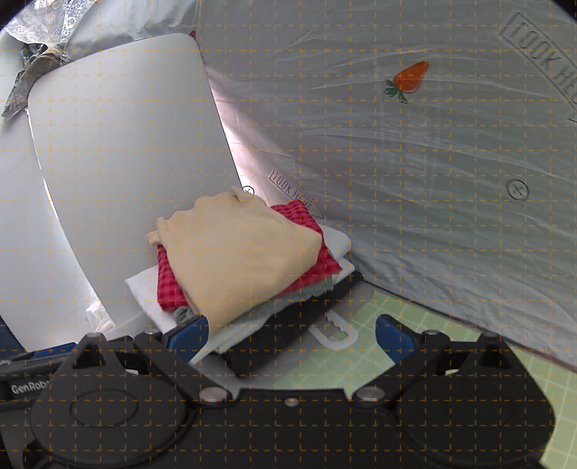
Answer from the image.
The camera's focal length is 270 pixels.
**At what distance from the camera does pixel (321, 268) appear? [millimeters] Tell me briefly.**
Somewhere near 373 mm.

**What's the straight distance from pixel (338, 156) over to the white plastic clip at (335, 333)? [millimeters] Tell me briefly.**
274 mm

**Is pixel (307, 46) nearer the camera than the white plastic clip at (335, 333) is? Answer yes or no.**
Yes

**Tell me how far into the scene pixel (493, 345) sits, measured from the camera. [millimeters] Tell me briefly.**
Maybe 70 mm.

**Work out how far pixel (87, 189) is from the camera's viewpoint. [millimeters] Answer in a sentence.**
That's 393 mm.

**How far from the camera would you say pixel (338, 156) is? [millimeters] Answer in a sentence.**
Its depth is about 384 mm.

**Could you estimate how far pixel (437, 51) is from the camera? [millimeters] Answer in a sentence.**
It's about 181 mm away.

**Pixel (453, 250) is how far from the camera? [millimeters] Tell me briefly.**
Around 329 mm.

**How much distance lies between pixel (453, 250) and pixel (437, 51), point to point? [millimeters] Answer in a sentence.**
It's about 257 mm.

